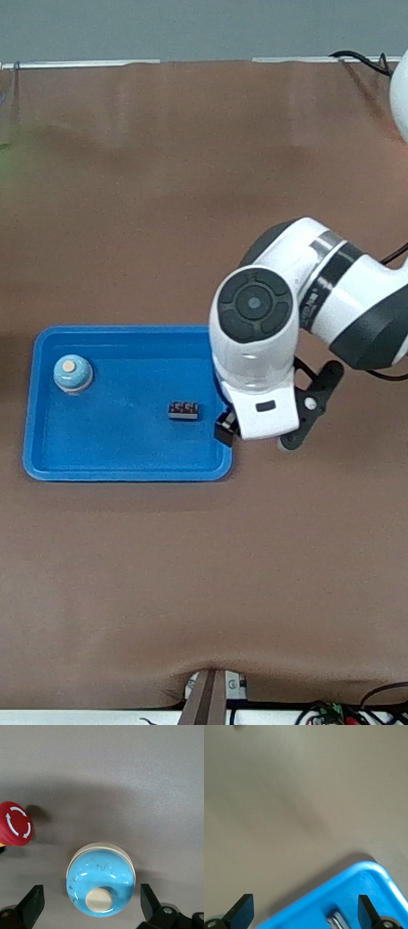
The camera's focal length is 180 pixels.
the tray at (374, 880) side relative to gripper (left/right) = Right
